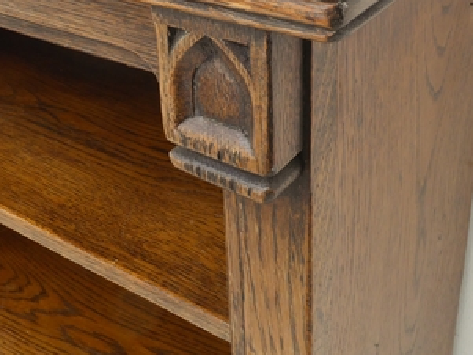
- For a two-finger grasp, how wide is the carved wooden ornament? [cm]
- 8.3cm.
